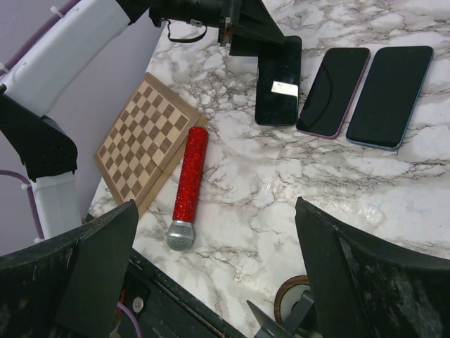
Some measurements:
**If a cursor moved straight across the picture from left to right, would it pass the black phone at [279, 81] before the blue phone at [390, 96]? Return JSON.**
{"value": "yes"}

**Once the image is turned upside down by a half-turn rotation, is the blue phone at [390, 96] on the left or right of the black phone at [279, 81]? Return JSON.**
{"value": "left"}

